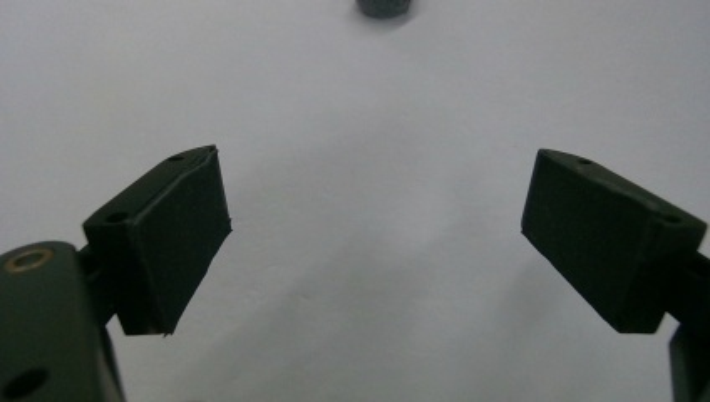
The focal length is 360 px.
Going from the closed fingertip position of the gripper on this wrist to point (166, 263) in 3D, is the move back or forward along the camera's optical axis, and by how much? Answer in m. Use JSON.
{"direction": "back", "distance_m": 0.035}

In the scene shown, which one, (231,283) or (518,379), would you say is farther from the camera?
(231,283)

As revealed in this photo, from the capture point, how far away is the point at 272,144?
165 mm

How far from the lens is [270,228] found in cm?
14.4

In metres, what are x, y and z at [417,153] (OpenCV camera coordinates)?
(0.027, -0.021, 0.156)

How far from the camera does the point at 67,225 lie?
15.3 cm

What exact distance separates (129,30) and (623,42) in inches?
10.81

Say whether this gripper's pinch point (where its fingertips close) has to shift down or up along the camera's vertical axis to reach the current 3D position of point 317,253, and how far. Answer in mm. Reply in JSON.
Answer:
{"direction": "down", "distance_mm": 24}

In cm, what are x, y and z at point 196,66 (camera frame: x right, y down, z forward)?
(-8.7, -7.4, 19.8)

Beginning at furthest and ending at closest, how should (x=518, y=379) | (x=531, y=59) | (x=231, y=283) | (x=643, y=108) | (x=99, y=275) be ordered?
(x=531, y=59) → (x=643, y=108) → (x=231, y=283) → (x=518, y=379) → (x=99, y=275)

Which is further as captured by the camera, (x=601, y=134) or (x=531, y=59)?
(x=531, y=59)

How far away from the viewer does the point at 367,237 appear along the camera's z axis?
13.9 cm

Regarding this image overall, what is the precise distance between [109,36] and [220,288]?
0.19m

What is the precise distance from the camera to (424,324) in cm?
12.1

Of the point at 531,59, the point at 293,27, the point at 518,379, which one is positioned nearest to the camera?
the point at 518,379

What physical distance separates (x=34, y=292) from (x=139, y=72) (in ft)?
0.59

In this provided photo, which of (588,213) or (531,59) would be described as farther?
(531,59)

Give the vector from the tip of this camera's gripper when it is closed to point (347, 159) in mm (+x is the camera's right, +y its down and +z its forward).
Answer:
(-8, -13, 50)

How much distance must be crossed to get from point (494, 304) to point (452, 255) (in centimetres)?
2.1

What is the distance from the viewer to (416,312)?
0.405 ft

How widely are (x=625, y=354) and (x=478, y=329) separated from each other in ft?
0.15

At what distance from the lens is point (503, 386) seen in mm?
111

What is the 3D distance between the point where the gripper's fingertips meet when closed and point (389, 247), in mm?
37

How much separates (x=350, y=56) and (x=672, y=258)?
164 millimetres

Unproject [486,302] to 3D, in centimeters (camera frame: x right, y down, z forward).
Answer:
(4.5, 3.4, 12.3)

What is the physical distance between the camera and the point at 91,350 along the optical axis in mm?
46

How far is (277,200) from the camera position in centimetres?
15.0
